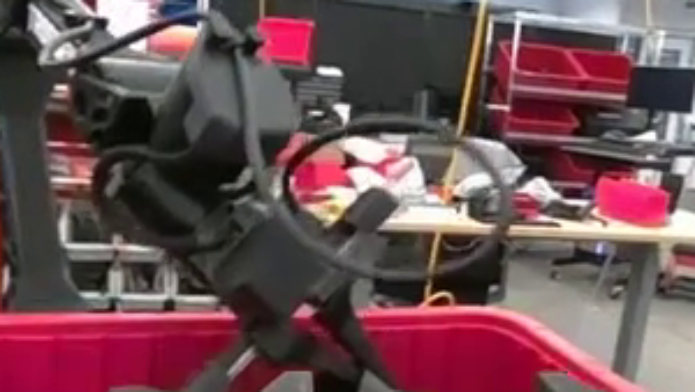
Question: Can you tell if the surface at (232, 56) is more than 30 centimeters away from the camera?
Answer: yes

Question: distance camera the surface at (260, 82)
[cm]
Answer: 42.3 centimeters

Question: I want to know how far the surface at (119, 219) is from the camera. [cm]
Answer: 46.5 centimeters

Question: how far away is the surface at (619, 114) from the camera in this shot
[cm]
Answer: 452.8 centimeters

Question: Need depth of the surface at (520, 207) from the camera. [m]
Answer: 2.622 meters

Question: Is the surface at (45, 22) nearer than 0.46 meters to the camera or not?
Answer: no

